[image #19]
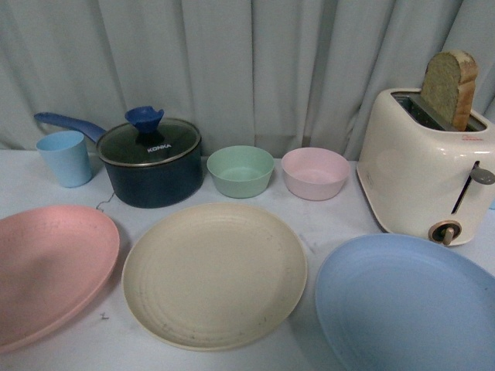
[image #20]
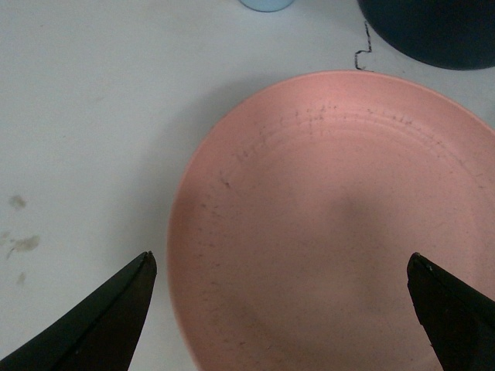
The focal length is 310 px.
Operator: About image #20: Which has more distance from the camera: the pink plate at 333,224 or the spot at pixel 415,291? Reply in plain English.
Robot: Looking at the spot at pixel 415,291 and the pink plate at 333,224, the one further back is the pink plate at 333,224.
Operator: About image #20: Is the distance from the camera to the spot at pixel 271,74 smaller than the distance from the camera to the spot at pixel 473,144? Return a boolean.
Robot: False
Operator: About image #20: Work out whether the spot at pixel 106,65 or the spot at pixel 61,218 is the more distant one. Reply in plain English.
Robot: Depth comparison of the spot at pixel 106,65 and the spot at pixel 61,218: the farther is the spot at pixel 106,65.
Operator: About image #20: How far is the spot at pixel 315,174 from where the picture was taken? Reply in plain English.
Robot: The camera sees the spot at pixel 315,174 at a depth of 8.4in.
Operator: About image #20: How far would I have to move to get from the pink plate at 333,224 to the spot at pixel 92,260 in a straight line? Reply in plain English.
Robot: Taking depth into account, the pink plate at 333,224 and the spot at pixel 92,260 are 6.2in apart.
